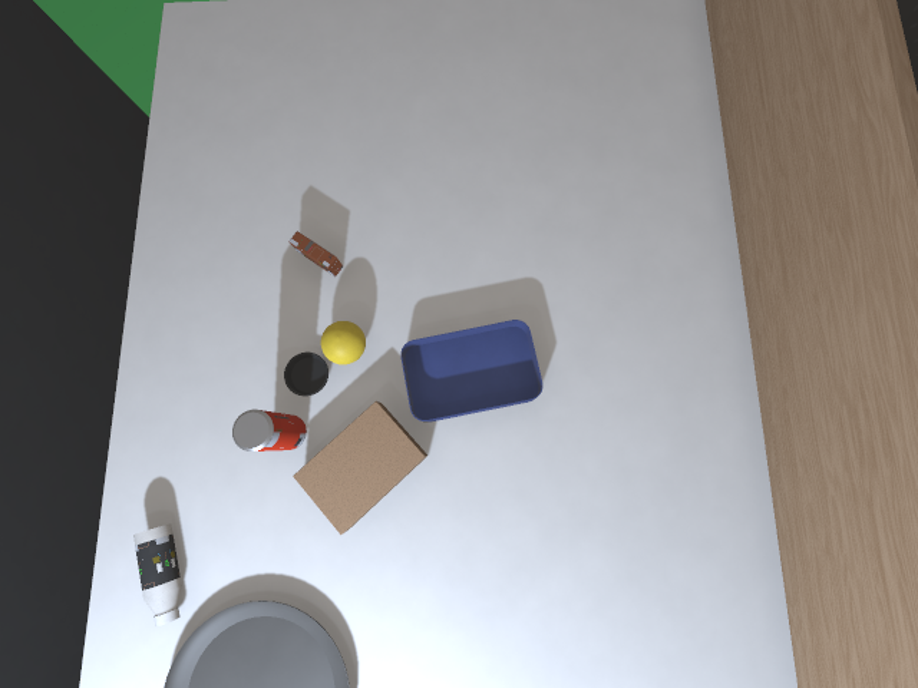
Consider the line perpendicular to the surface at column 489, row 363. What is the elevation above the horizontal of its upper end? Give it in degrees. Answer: approximately 90°
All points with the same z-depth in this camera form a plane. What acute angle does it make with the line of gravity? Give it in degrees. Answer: approximately 78°
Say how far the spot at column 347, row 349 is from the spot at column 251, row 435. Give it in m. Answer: approximately 0.174 m
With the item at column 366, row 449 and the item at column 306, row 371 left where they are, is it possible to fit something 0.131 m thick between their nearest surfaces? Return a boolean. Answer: false
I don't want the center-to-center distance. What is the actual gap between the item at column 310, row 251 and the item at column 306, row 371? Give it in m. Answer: approximately 0.130 m
